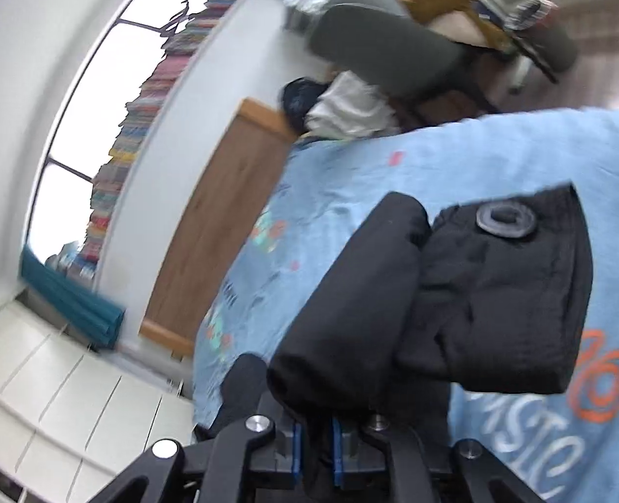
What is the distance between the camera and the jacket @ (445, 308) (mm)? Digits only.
75
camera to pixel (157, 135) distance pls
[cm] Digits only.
140.0
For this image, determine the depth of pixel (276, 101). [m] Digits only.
1.406
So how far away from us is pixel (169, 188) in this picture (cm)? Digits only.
148.6
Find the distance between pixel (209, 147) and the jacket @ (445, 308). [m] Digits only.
1.577
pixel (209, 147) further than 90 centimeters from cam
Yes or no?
Yes.
